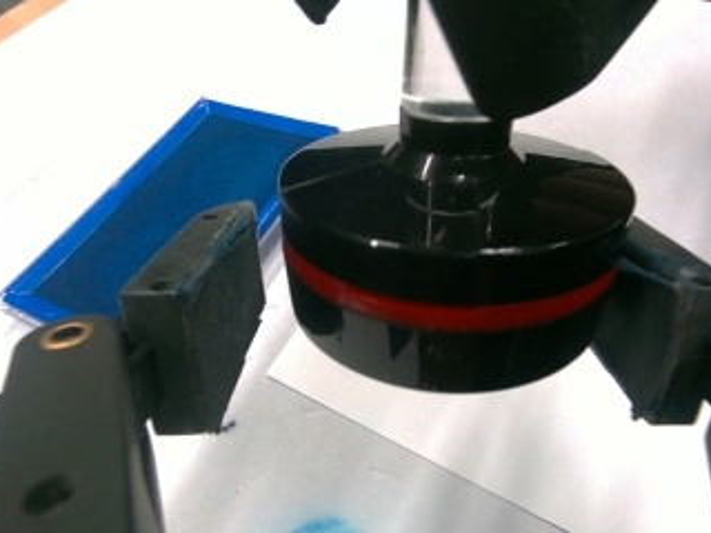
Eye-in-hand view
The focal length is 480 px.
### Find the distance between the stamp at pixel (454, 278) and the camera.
62 mm

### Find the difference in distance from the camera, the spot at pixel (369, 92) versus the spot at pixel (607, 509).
132 mm

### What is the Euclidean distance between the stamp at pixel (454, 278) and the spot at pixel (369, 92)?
225 mm

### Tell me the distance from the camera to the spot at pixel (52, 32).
371 mm

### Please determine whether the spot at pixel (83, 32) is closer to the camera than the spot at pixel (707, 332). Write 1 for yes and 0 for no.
0

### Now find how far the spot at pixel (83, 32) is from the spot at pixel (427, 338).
406 mm

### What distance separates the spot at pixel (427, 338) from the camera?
67 mm

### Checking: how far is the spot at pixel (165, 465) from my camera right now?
163 mm

